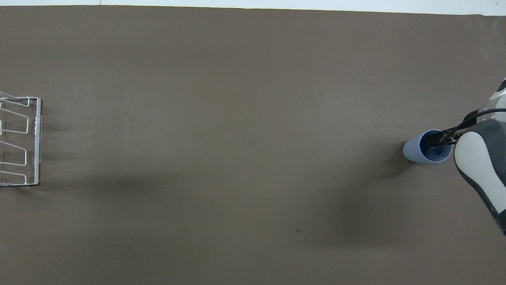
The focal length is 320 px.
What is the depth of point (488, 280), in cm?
82.3
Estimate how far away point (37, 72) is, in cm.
87.5
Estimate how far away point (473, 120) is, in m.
0.507
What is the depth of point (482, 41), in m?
0.880
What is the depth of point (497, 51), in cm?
88.0
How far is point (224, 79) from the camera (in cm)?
87.3
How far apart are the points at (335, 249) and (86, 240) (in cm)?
63.9
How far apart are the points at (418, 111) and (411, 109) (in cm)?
2.0
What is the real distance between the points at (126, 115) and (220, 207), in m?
0.348
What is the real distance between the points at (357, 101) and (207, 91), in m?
0.404
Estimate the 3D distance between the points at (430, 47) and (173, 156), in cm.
75.6
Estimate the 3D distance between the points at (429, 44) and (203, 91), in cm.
62.7
